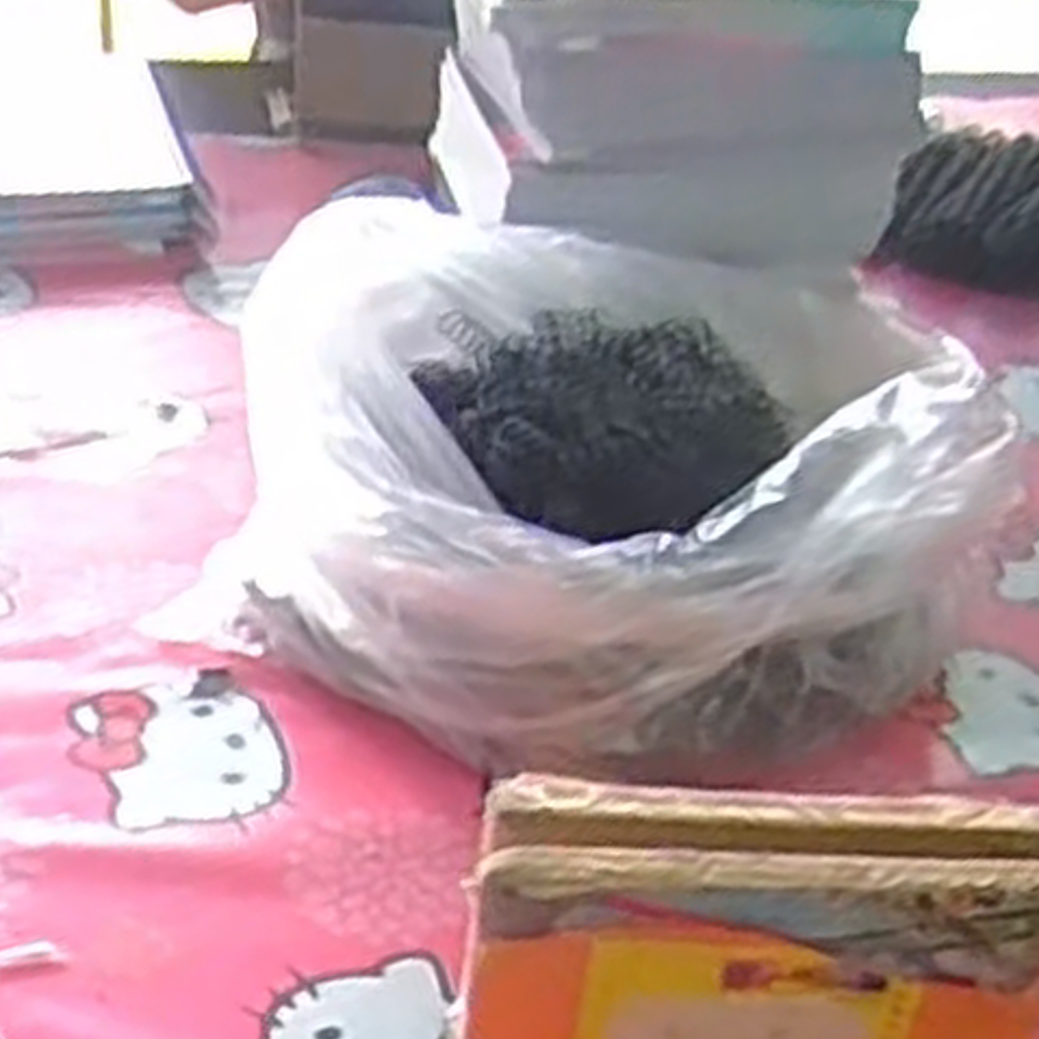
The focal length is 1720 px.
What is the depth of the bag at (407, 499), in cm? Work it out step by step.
Opposite edges: (241, 351), (1019, 499)
Real size ≈ 30.8 cm
Size in the image = sqrt((1019 - 241)^2 + (499 - 351)^2) = 792 px
Distance from the camera = focal length * real size / size in the image = 1720 * 30.8 / 792 = 66.9 cm
